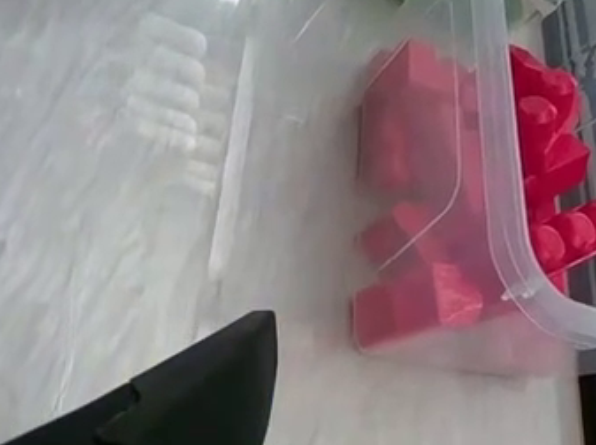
The separation between the fingertips and the red blocks at (441, 196) measures 0.162 metres.
